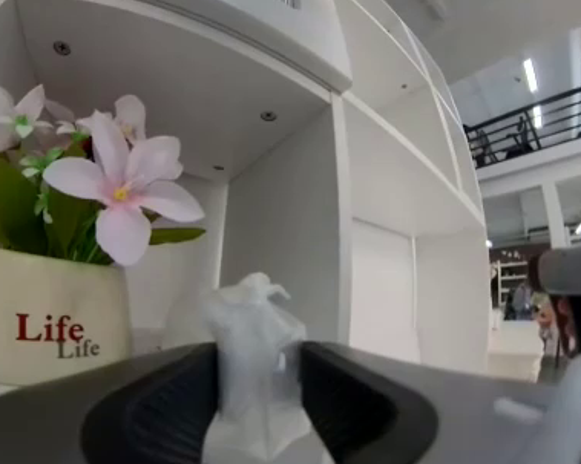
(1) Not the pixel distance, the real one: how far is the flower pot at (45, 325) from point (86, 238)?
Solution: Around 2.4 inches.
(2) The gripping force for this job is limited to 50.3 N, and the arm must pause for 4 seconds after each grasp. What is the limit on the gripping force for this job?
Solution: 50.3 N
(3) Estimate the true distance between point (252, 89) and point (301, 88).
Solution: Around 1.6 inches.
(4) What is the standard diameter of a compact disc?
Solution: A standard compact disc is 120 millimetres in diameter.
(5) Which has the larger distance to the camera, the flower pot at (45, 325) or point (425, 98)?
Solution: Point (425, 98).
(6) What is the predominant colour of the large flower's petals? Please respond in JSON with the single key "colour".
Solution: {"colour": "pink"}
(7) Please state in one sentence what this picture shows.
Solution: The picture shows a gripper holding a crumpled, whitish translucent item in front of white shelving, with a potted flower arrangement on the left.
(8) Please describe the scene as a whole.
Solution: White shelving units fill much of the view, with flowers in a cream container at the left and the dark fingers of a gripper around a whitish translucent item in the foreground. On the right, a bright interior with an upper level, a dark railing and ceiling lights can be seen in the background.
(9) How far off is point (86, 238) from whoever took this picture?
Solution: Around 4.5 inches.
